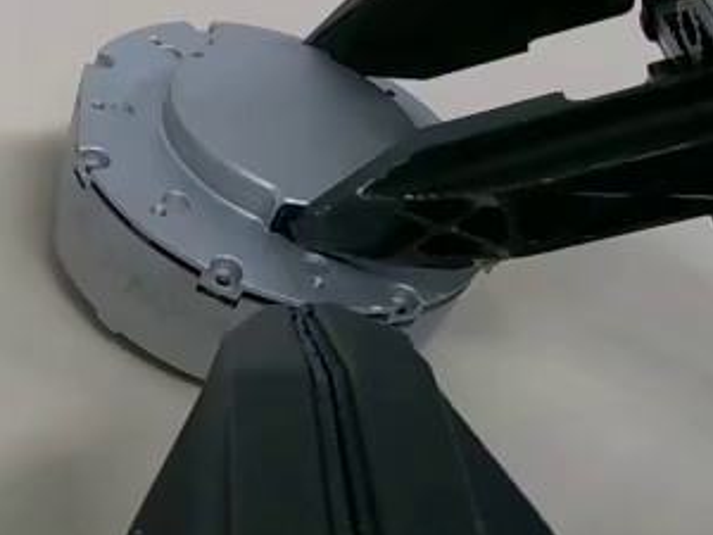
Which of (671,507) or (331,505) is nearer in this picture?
(331,505)

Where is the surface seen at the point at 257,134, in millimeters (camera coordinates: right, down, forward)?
(-20, -26, 183)

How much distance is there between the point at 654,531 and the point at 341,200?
0.309 ft

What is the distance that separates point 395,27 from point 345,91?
0.018 m

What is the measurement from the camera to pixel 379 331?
0.277 feet

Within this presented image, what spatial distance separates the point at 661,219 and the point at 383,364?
10.0 cm

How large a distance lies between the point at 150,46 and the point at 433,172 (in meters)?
0.081

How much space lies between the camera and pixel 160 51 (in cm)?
20.4

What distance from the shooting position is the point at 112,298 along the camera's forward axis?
0.575 feet

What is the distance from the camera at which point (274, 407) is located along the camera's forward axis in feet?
0.233

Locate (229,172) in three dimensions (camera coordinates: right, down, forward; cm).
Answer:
(-2.4, -1.7, 17.3)

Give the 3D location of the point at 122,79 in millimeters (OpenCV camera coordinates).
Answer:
(-49, -39, 193)

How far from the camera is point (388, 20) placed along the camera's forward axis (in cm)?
20.9

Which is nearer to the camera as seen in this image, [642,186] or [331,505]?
[331,505]

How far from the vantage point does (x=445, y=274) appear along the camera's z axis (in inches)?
7.09

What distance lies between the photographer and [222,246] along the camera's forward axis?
0.166 metres

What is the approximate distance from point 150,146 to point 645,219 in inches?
3.58

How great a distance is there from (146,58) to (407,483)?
156 mm

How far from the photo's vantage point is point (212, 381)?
3.08 inches

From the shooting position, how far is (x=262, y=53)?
0.687ft
